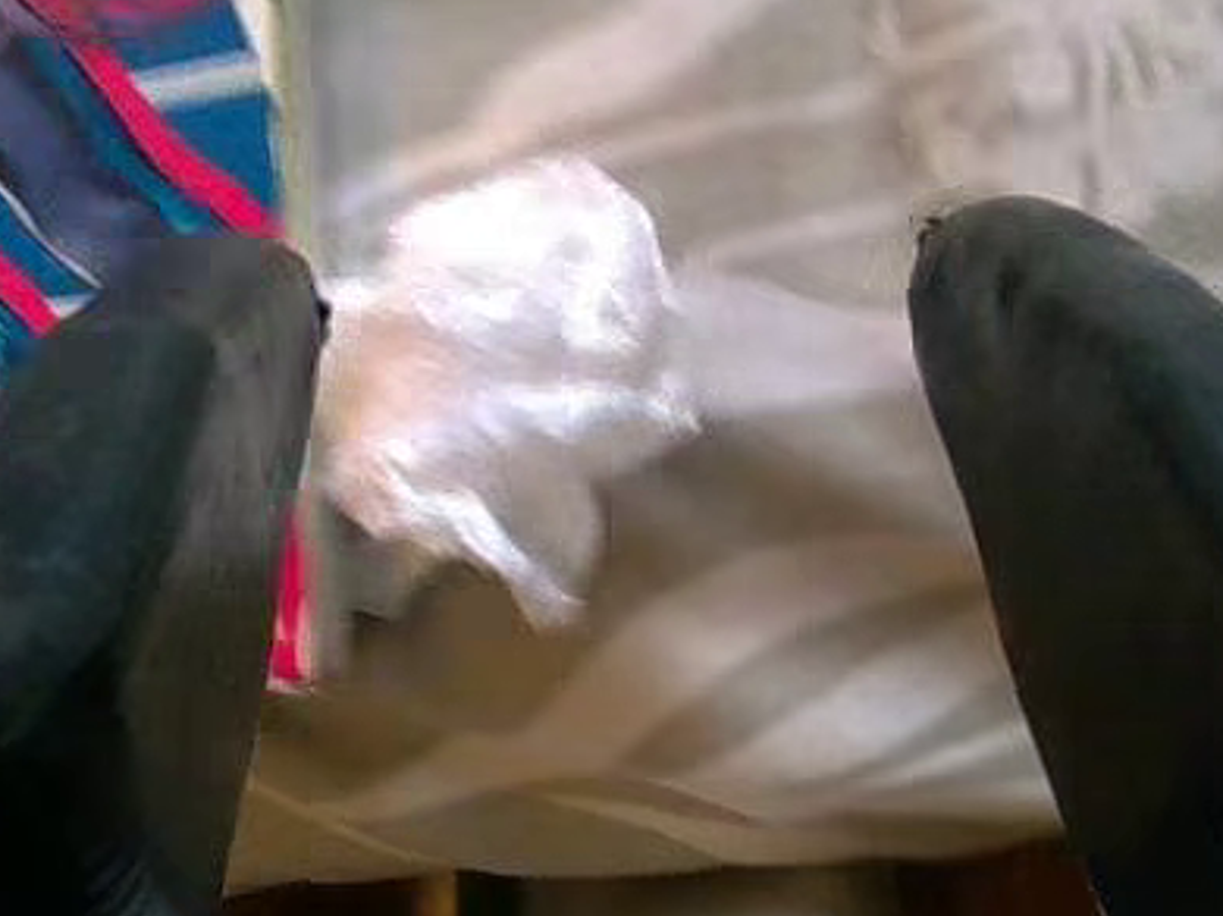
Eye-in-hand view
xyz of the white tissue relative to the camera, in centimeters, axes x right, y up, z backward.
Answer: (-1.0, 0.7, -14.3)
